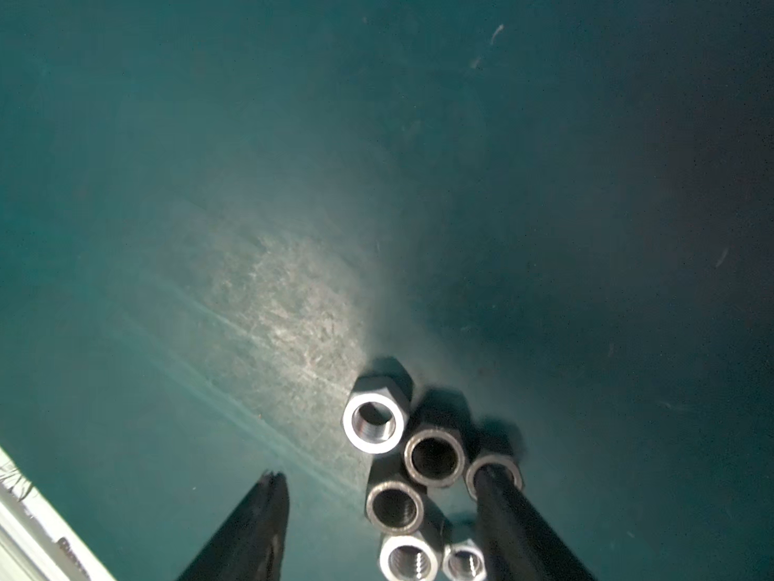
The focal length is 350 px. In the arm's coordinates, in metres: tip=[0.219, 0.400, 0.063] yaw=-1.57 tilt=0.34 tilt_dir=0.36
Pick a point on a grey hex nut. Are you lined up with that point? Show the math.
Grey hex nut: at (397, 497)
Spot straight below the gripper: (386, 436)
Offset right in the picture ≈ 0.004 m
Offset up in the picture ≈ -0.027 m
Picture right, in the arm's axes = (cos(yaw), sin(yaw)) = (cos(-1.57), sin(-1.57)) = (0.001, -1.000)
Picture up, in the arm's axes = (-sin(yaw), cos(yaw)) = (1.000, 0.001)
Move = offset right × picture right + offset up × picture up = 0.004 × (0.001, -1.000) + (-0.027) × (1.000, 0.001) = (-0.027, -0.004) m
New position = tip + move = (0.219, 0.400) + (-0.027, -0.004) = (0.192, 0.396) m
Distance to move = √((-0.027)² + (-0.004)²) = 0.027 m
Lined up (within 0.02 m)? 0.027 ≥ 0.02, so no
